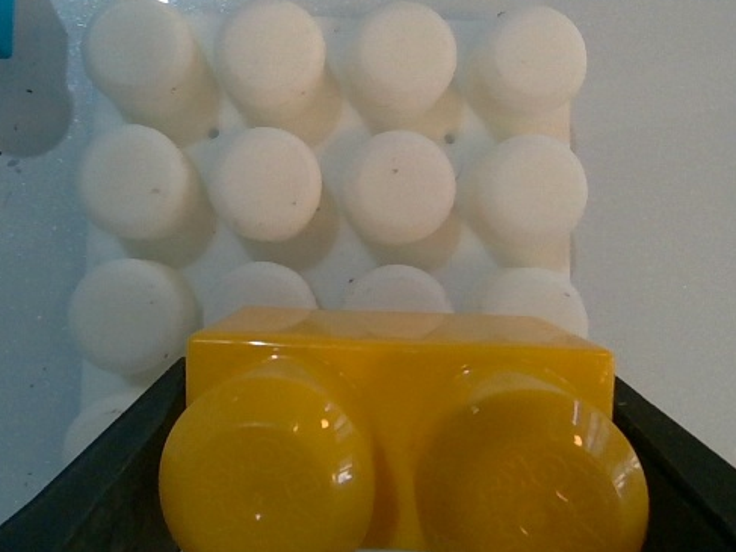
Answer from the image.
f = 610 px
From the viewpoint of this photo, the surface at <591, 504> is 3 in away.
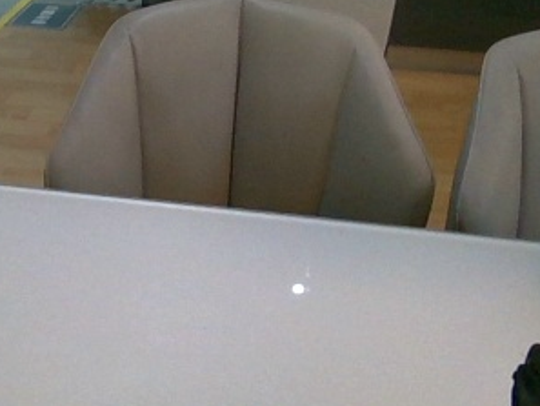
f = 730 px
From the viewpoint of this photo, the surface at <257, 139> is 35 in away.
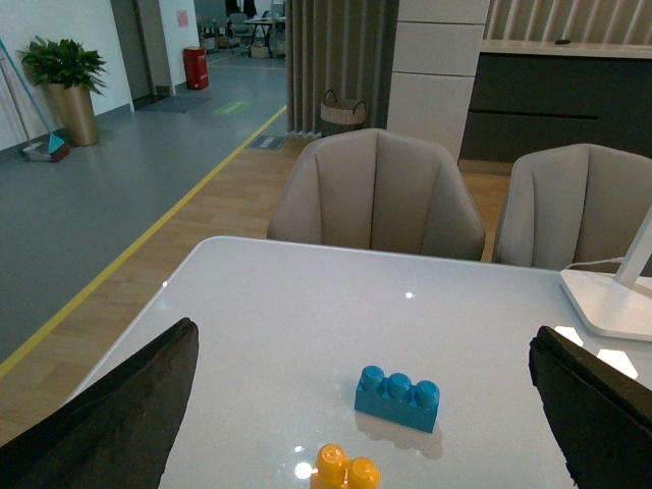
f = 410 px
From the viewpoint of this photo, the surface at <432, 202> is 33 in away.
